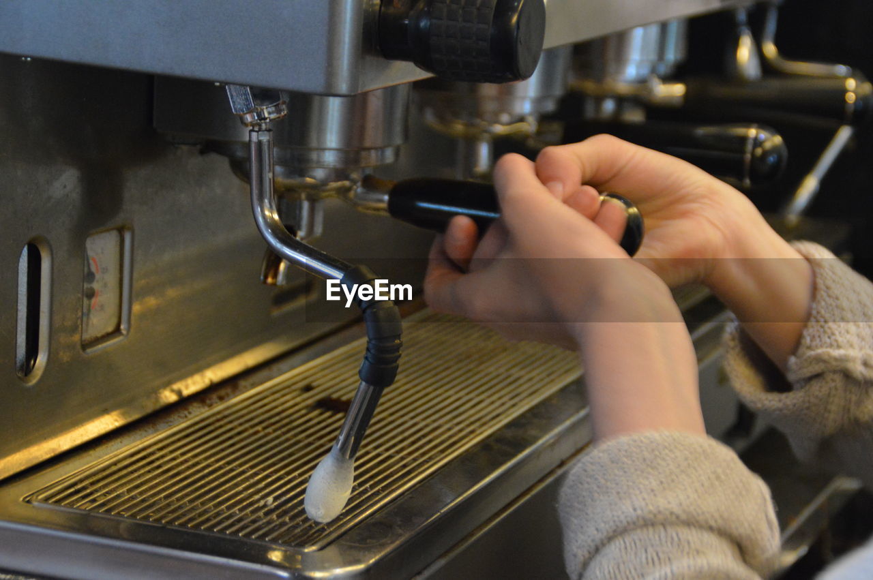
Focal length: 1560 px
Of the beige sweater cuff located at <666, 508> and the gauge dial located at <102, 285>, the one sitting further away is the gauge dial.
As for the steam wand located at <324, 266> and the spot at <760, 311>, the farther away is the spot at <760, 311>.
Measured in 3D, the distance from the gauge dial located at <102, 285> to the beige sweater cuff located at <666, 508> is 13.9 inches.
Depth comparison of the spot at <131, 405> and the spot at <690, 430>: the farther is the spot at <131, 405>.
